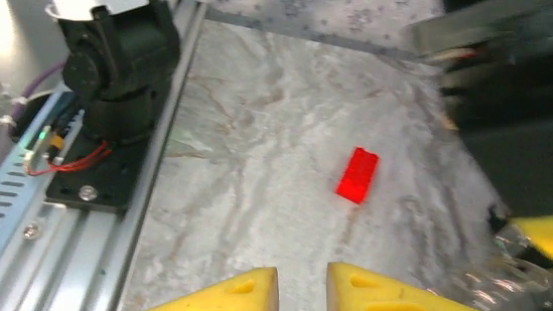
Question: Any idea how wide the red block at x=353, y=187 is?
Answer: That'd be about 3.0 centimeters.

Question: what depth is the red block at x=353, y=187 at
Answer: Roughly 41.4 centimeters.

